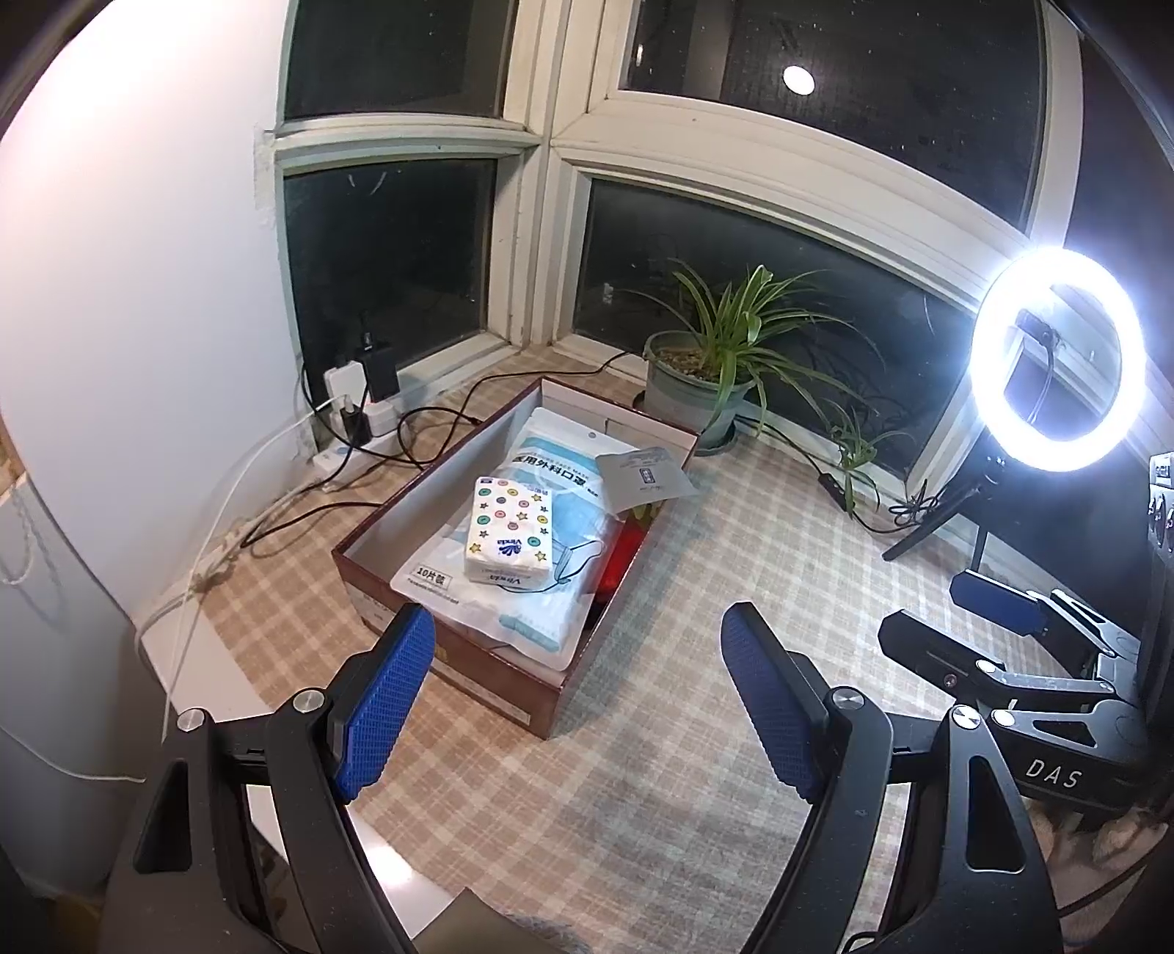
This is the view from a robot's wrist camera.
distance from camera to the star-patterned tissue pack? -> Looks like 28 cm.
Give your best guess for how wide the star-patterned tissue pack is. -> Close to 5 cm.
